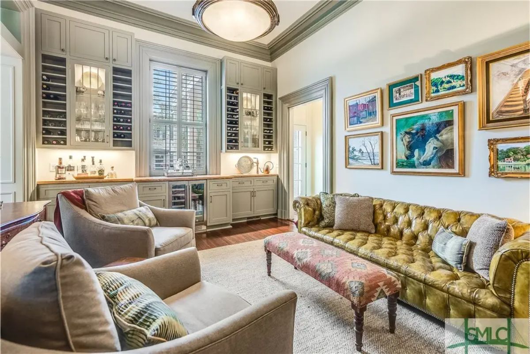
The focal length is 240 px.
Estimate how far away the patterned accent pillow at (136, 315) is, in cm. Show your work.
Edge pixels: (117, 272), (144, 347)
Real span ≈ 27.8 cm
Span in the image = sqrt((144 - 117)^2 + (347 - 272)^2) = 80 px
Depth = focal length * real span / span in the image = 240 * 27.8 / 80 = 83.4 cm
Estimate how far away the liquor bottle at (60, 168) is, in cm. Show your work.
Edge pixels: (60, 157), (60, 180)
Real span ≈ 34.2 cm
Span in the image = 180 - 157 = 23 px
Depth = focal length * real span / span in the image = 240 * 34.2 / 23 = 356.9 cm
